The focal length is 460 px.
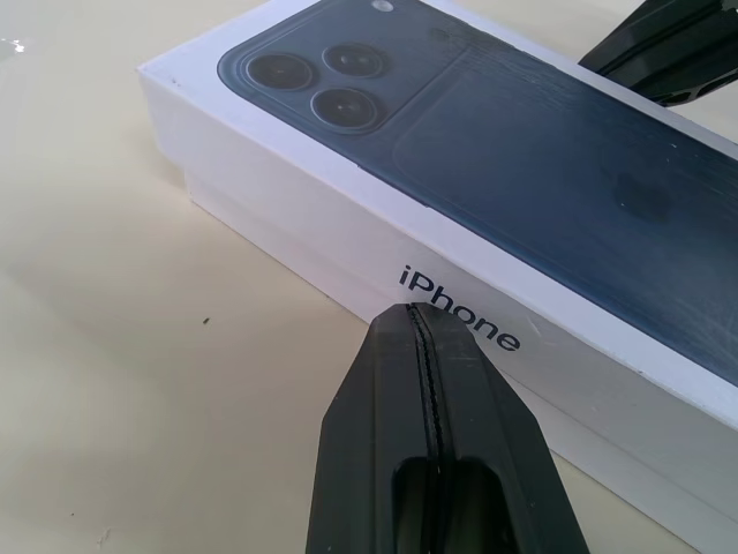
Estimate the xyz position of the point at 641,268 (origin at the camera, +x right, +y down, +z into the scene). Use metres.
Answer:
(0.055, -0.002, 0.091)

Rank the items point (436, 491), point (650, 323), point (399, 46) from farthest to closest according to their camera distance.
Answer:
1. point (399, 46)
2. point (650, 323)
3. point (436, 491)

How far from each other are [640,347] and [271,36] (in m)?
0.111

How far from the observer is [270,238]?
12.2cm

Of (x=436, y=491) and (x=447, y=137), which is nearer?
(x=436, y=491)

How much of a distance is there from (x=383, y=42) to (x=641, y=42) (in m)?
0.076

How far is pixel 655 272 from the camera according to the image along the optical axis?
0.299ft

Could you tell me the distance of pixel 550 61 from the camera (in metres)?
0.132

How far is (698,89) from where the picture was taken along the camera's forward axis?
0.132 metres

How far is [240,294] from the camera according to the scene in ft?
0.407

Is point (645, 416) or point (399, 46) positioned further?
point (399, 46)

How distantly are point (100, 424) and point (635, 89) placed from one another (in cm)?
17.1

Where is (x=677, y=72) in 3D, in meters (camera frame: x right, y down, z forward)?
(0.088, -0.059, 0.129)

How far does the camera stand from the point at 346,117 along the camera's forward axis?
0.102 metres

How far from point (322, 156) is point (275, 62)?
0.034 m

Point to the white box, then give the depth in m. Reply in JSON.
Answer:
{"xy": [271, 248], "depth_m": 0.126}

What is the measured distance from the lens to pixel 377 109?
0.106 metres

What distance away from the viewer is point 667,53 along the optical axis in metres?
0.128
